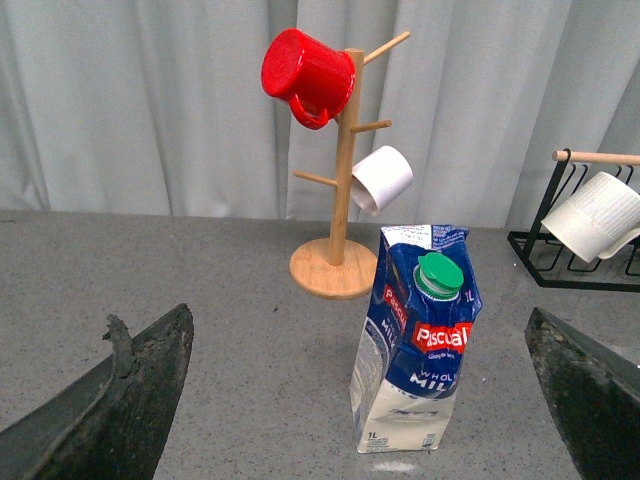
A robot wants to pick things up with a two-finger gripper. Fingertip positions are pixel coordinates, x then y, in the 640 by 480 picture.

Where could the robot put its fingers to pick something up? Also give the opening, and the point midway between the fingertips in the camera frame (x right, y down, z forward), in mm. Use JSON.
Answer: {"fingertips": [[364, 269], [489, 305]], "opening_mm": 90, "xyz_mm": [75, 29, 286]}

